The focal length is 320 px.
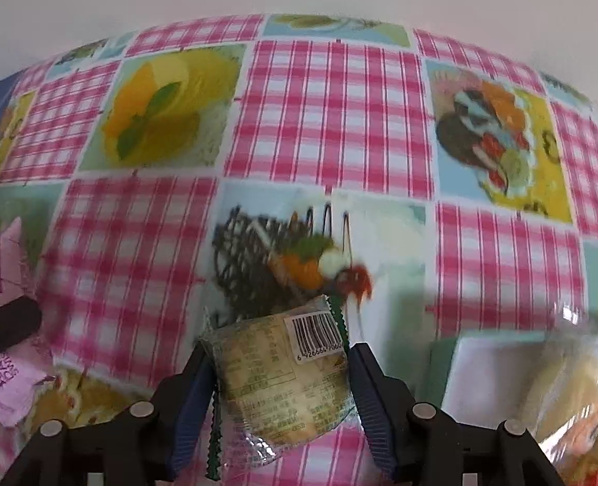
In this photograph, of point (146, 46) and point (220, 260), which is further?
point (146, 46)

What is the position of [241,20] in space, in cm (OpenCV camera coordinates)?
(-4.5, -19.2, 22.3)

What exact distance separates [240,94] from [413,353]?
18.8cm

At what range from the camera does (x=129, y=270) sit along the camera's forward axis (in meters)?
0.16

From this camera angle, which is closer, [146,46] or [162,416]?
[162,416]

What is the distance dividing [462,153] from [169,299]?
0.634ft

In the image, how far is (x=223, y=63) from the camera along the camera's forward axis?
20.6 cm

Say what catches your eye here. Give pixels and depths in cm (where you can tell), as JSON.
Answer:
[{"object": "purple packet", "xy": [8, 377]}, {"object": "round yellow cake", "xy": [273, 393], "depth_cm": 9.7}]

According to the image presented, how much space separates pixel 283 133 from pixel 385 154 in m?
0.06

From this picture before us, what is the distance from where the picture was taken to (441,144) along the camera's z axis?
0.18m

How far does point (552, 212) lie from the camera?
0.17 meters

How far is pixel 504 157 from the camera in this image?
17.9 centimetres

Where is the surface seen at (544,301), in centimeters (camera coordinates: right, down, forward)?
(14.9, 3.2, 14.9)

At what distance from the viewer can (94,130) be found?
202 millimetres

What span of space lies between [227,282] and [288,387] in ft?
0.24

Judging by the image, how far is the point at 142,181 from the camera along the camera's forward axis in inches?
7.18

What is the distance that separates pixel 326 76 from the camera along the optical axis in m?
0.20

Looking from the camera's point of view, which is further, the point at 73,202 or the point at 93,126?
the point at 93,126
